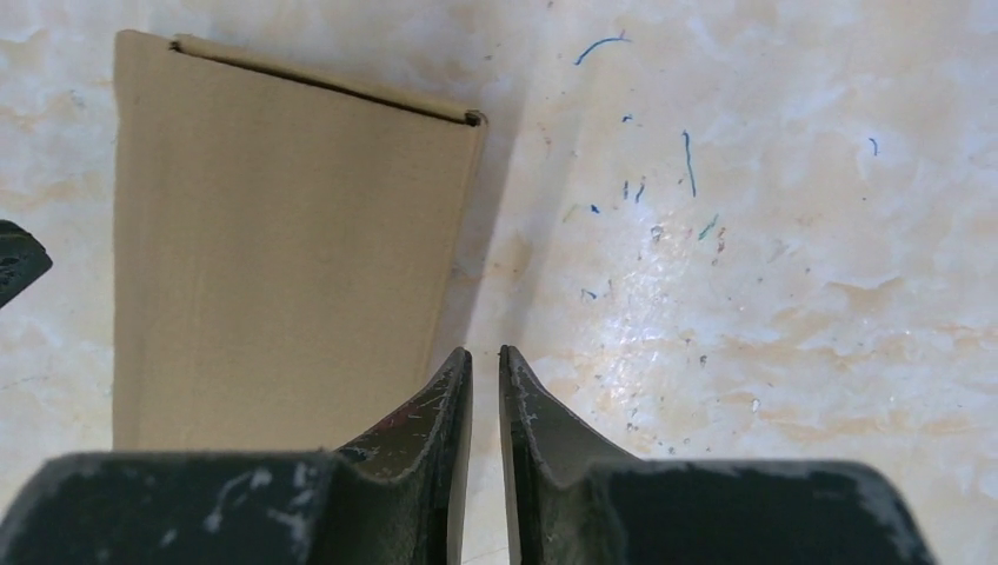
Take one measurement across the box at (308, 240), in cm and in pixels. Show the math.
True span: about 13.3 cm
Edges: (115, 240), (455, 241)
Apparent span = sqrt((455 - 115)^2 + (241 - 240)^2) = 340 px
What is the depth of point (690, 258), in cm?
20.0
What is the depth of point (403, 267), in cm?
18.6
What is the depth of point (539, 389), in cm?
10.8
